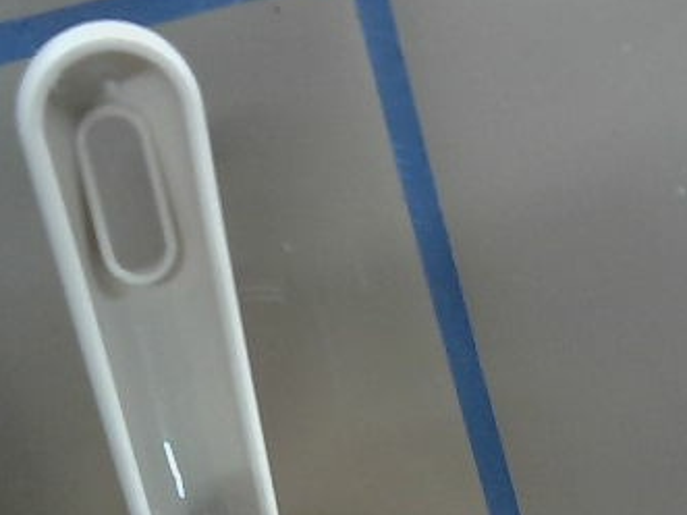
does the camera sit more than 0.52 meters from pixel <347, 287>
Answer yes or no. no
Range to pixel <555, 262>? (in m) Close to 0.294 meters.
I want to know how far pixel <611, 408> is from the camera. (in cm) The camera is 30.3 centimeters from pixel <611, 408>.
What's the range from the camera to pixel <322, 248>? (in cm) It's about 27.5 centimeters away.
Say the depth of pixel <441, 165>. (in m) Depth: 0.283 meters.
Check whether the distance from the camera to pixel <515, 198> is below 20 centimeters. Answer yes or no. no
